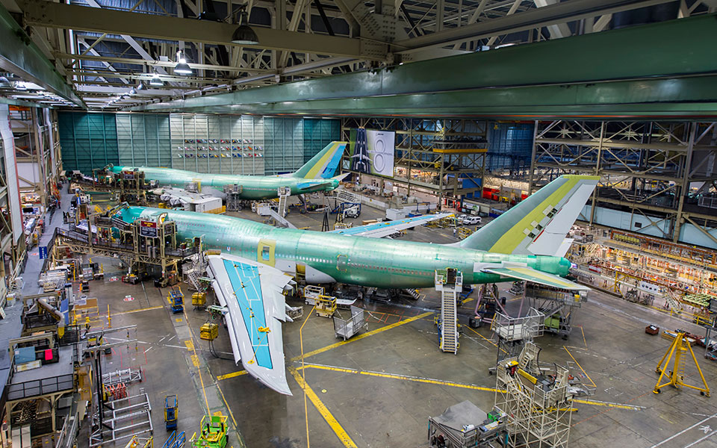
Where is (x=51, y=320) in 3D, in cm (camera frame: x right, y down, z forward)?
(-1377, 434, 1894)

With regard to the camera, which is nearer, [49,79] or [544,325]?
[49,79]

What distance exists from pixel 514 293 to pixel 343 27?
81.1 ft

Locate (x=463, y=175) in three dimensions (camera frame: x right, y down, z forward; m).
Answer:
(15.84, -7.38, 63.62)

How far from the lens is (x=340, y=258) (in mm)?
29891

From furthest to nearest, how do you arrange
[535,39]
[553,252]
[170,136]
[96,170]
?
1. [170,136]
2. [96,170]
3. [553,252]
4. [535,39]

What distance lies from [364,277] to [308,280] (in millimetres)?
4526

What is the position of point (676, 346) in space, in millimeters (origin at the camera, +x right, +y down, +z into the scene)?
(16974, 6522, 22516)

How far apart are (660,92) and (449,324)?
1847 centimetres

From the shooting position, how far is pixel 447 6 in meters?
20.4

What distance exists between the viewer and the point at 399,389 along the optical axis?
21422 mm

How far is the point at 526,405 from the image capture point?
57.8 ft

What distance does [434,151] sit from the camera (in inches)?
2383

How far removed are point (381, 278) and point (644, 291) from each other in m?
22.2

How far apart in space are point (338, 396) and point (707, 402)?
62.0ft

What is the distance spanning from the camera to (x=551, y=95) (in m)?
12.6

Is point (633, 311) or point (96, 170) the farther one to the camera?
point (96, 170)

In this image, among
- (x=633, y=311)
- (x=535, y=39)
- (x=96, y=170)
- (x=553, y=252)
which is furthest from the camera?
(x=96, y=170)

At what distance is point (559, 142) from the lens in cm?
4609

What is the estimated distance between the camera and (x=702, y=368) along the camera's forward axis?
2486 cm

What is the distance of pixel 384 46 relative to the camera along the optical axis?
11.6m

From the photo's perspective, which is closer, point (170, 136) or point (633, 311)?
point (633, 311)

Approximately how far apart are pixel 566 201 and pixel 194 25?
76.3 ft
